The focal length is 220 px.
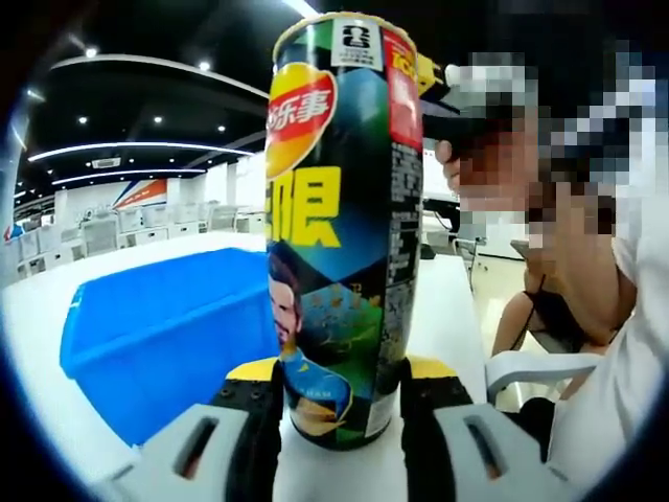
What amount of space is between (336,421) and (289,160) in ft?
0.353

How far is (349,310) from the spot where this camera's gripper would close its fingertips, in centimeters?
6.5

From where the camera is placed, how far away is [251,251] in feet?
0.834

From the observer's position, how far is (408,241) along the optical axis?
0.232 feet

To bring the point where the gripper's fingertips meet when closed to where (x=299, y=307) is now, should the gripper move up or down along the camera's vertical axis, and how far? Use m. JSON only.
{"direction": "up", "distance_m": 0.033}

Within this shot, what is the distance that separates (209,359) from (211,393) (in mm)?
29

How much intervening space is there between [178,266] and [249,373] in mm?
201

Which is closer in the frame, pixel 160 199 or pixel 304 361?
pixel 304 361

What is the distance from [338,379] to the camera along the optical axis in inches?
2.90

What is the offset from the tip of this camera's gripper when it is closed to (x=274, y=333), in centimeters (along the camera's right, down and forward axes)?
(-4.9, 0.9, 3.1)

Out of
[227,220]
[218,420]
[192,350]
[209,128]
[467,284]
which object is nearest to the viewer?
[218,420]

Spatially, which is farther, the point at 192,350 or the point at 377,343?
the point at 192,350

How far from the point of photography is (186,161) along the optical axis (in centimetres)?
466.6

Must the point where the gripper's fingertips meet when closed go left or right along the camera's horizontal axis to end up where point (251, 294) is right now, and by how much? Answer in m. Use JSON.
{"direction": "left", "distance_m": 0.055}

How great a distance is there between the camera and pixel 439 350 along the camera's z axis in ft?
0.585

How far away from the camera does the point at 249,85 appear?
7.296ft

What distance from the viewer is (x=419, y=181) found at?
72 mm

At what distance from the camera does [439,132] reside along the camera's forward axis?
167 millimetres

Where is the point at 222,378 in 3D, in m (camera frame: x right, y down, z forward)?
(-0.079, 0.081, 0.112)

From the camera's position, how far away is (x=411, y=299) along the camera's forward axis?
7.9cm

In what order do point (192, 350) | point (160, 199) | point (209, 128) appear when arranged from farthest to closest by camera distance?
point (160, 199), point (209, 128), point (192, 350)

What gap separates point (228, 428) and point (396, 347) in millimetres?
67

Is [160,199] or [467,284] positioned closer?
[467,284]

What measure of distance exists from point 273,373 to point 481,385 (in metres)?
0.154

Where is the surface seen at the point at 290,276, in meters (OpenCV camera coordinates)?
(-0.017, 0.007, 0.071)

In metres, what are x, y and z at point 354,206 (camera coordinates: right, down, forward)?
(0.004, -0.014, 0.063)

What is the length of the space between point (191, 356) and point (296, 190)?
10.7 cm
